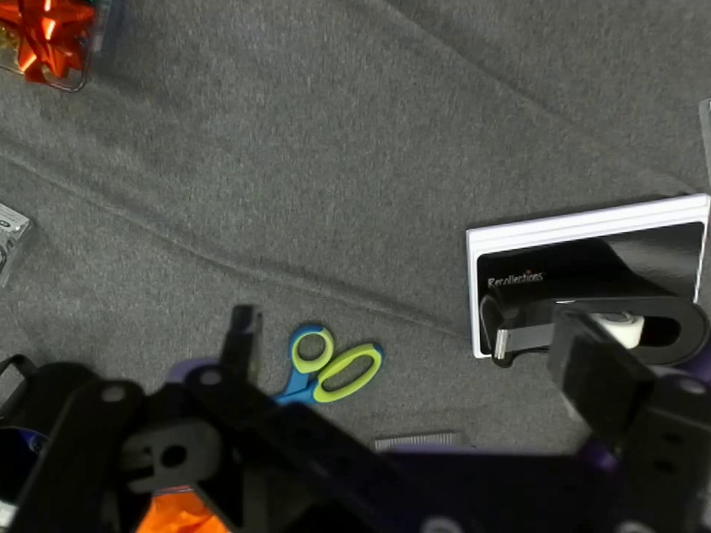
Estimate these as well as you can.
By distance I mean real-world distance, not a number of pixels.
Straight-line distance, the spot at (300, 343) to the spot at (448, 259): 158 mm.
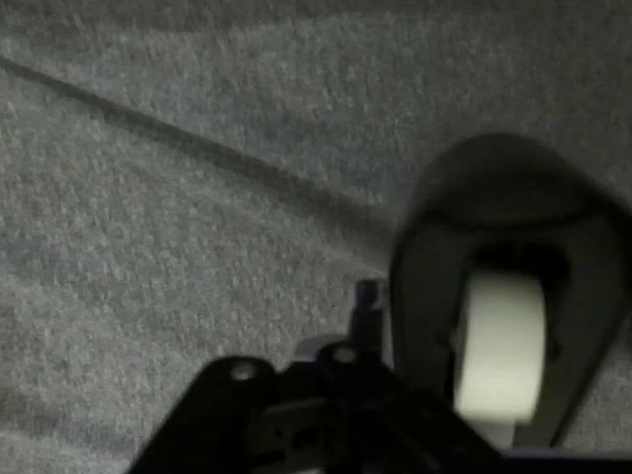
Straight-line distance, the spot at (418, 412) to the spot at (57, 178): 202 mm.
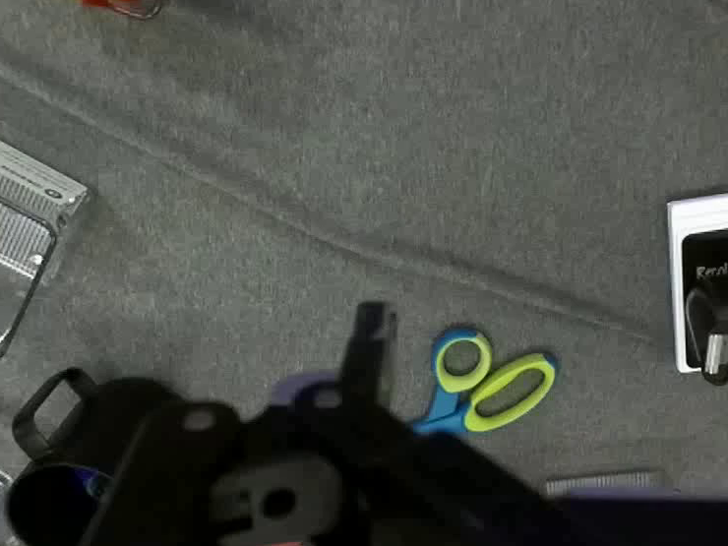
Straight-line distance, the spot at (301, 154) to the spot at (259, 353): 154 mm.
